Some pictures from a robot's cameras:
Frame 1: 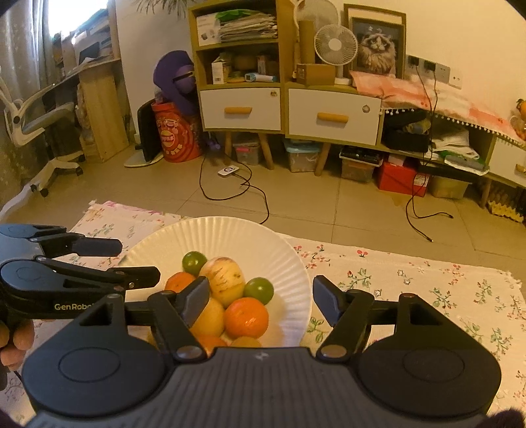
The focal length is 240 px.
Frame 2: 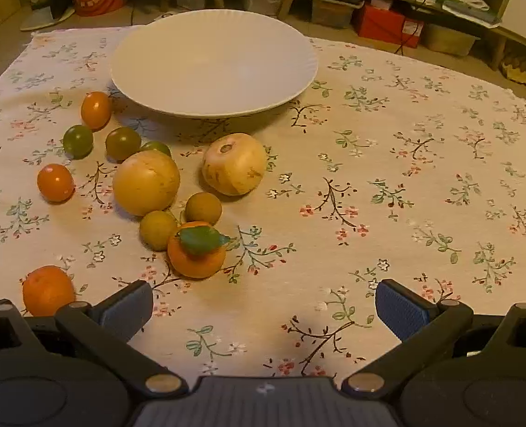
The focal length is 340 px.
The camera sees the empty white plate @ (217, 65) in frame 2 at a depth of 358 mm.
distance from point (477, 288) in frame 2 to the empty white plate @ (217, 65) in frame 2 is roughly 341 mm
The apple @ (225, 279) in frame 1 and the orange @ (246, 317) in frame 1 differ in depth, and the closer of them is the orange.
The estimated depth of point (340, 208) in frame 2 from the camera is 263 mm.
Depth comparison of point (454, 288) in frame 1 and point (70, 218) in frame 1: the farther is point (70, 218) in frame 1.
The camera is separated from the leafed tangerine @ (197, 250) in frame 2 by 200 mm.
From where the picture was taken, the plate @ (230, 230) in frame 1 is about 287 mm away.
